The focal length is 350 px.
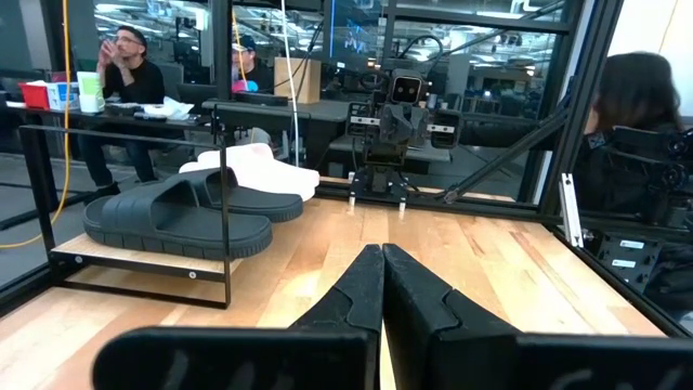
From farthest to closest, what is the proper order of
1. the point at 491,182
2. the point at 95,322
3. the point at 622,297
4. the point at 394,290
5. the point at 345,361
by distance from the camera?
1. the point at 491,182
2. the point at 622,297
3. the point at 95,322
4. the point at 394,290
5. the point at 345,361

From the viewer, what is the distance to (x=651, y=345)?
0.034 metres

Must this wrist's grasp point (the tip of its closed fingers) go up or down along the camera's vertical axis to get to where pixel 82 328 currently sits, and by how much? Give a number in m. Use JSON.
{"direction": "down", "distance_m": 0.108}

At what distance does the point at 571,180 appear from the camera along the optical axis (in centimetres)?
69.1

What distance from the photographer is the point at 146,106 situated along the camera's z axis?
224.7cm

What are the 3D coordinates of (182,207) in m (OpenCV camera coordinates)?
(-0.221, 0.012, 0.462)

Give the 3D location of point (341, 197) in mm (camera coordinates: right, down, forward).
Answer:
(-18, -2, 782)

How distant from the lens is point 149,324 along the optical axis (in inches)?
13.93

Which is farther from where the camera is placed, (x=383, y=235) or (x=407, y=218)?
(x=407, y=218)

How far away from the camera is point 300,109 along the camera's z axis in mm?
1152

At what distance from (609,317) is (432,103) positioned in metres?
0.402

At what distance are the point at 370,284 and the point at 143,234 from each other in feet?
1.307

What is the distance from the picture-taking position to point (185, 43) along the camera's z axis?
10.206 ft

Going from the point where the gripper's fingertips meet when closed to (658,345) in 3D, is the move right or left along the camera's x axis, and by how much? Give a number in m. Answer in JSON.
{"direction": "right", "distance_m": 0.020}

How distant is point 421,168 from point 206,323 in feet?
2.599

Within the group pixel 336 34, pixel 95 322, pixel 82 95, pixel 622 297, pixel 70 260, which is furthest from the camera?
pixel 82 95

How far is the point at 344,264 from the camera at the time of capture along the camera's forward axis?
1.661 ft

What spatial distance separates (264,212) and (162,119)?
2031 mm

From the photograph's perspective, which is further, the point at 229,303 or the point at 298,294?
the point at 298,294

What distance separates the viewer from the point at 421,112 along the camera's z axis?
552 mm

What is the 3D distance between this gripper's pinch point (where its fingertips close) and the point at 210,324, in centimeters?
31.8

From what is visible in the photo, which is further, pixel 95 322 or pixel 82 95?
pixel 82 95

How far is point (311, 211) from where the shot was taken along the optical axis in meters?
0.694

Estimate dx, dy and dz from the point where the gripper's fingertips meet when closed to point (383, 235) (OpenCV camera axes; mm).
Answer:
(50, 46, 505)

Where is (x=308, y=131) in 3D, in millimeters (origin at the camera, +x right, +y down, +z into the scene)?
(-128, -206, 1085)

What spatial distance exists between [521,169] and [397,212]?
325 mm

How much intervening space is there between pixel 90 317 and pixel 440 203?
0.626 m
